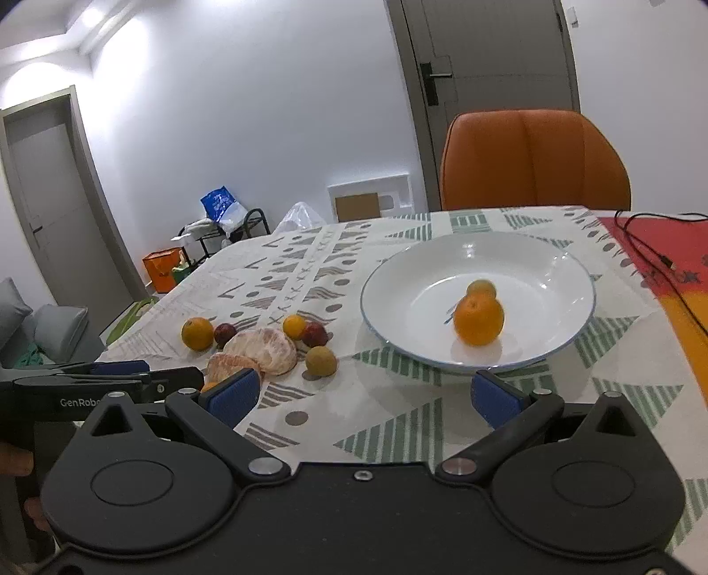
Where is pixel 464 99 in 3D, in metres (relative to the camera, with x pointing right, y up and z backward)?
(0.500, 0.954, -1.379)

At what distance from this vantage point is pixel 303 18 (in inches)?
50.53

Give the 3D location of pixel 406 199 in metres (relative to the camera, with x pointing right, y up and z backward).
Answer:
(0.232, 0.500, -1.721)

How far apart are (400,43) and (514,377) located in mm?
1677

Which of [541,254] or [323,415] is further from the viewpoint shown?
[541,254]

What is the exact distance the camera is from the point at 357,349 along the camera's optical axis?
0.288 metres

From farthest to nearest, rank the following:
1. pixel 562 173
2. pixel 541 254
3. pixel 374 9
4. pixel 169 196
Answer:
pixel 169 196
pixel 374 9
pixel 562 173
pixel 541 254

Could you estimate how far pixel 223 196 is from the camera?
1886mm

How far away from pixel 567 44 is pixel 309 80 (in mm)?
1380

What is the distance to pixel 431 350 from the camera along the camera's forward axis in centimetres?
26.3

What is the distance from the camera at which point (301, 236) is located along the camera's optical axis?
581mm

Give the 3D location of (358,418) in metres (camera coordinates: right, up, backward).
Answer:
(-0.004, -0.091, -0.225)

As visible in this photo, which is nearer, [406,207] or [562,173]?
[562,173]

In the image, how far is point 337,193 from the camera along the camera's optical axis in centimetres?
177.4

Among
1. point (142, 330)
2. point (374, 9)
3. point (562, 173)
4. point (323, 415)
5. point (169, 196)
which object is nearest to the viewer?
point (323, 415)

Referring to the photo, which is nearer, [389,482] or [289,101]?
[389,482]

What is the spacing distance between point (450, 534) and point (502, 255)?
327mm

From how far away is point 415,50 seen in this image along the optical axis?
4.242 feet

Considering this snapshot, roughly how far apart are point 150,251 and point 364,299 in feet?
9.248

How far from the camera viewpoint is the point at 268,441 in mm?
219

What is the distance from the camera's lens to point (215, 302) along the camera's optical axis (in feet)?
1.397

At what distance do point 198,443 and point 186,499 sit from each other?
0.079ft

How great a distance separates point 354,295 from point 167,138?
226.6 centimetres
